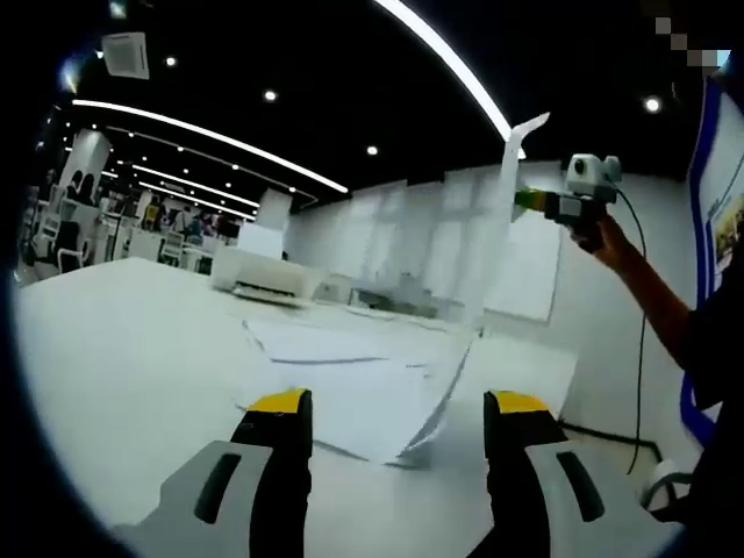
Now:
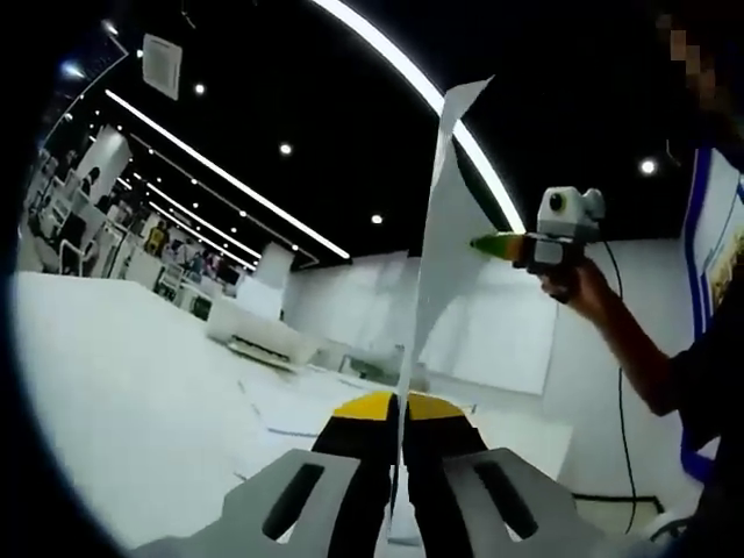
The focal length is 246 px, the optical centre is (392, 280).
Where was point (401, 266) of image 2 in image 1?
[401, 196]
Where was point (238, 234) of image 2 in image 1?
[234, 187]
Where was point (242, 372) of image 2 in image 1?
[247, 314]
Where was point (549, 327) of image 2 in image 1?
[554, 255]
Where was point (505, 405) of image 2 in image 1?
[512, 331]
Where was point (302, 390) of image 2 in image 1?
[310, 322]
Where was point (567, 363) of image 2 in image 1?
[572, 292]
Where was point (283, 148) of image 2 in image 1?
[267, 95]
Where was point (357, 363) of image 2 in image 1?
[366, 295]
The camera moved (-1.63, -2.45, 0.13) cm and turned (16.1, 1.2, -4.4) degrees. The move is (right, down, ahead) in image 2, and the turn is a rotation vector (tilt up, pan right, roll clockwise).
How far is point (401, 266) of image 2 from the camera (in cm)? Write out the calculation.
Same point in image 1: (401, 196)
Lens distortion: small
Corrected for the turn = (401, 196) rotated by (-16.1, -1.2, 4.4) degrees = (399, 269)
Parallax in y = 269 - 266 = 3 px, too small to triangulate
Estimated depth ≈ 410.7 cm
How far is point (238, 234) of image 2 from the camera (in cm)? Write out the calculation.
Same point in image 1: (234, 187)
Lens distortion: too large to triangulate
Estimated depth ≈ 568.5 cm
